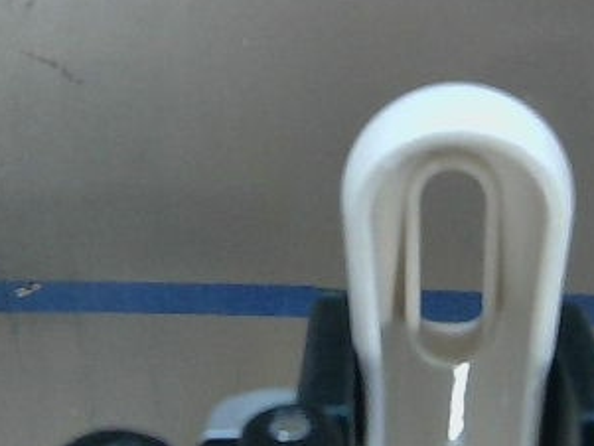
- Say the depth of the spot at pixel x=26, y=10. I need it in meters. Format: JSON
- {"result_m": 0.25}
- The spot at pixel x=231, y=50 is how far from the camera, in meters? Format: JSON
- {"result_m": 0.24}
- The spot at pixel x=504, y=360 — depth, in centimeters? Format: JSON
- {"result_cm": 14}
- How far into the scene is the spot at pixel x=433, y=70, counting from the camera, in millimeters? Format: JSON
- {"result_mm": 238}
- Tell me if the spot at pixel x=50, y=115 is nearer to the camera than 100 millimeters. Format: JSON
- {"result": false}
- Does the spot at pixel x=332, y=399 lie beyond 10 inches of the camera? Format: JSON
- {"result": false}
